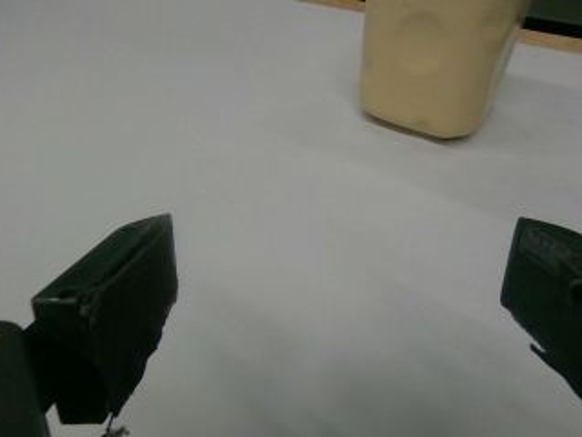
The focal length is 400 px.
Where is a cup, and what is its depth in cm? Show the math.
Position in the image: (437, 64)
Edge pixels: (363, 61), (502, 71)
Span in pixels = √((502 − 363)² + (71 − 61)²) = 139 px
Physical span ≈ 8.3 cm
Distance = focal length × physical span ÷ span in pixels = 400 × 8.3 ÷ 139 = 23.9 cm
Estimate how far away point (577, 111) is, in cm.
28.9
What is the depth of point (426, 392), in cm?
15.3
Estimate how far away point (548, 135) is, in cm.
26.8
